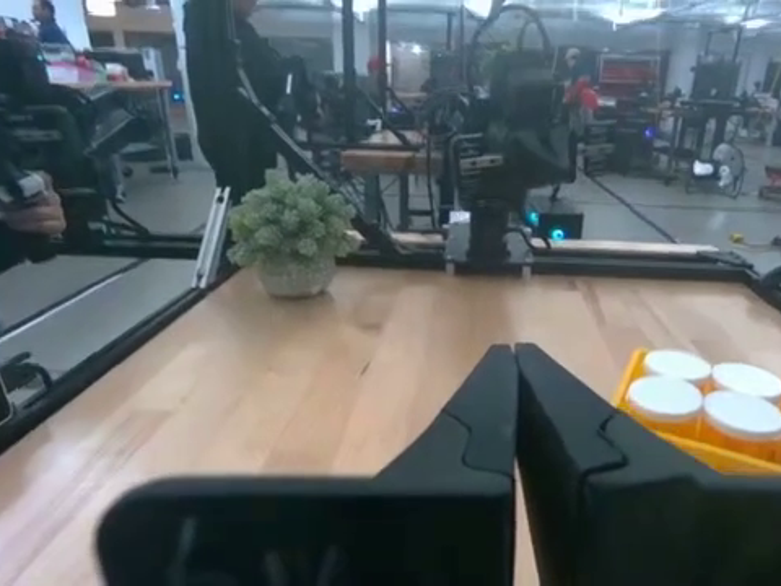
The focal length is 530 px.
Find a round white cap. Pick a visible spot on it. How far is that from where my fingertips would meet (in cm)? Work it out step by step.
Where the fingertips would meet: at (508, 382), depth ≈ 10.9 cm
Round white cap: at (664, 397), depth ≈ 33.4 cm
Forward = object depth - fingertip depth = 33.4 - 10.9 = 22.5 cm
Right of the fingertips ≈ 12.1 cm
Down from the fingertips ≈ 4.8 cm
Total distance = √(forward² + right² + down²) = √(22.5² + 12.1² + 4.8²) = 26.0 cm
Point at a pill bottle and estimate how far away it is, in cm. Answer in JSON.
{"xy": [744, 422], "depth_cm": 31.0}
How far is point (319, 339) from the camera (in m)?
0.54
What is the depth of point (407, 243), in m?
0.80
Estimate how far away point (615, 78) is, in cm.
453.2
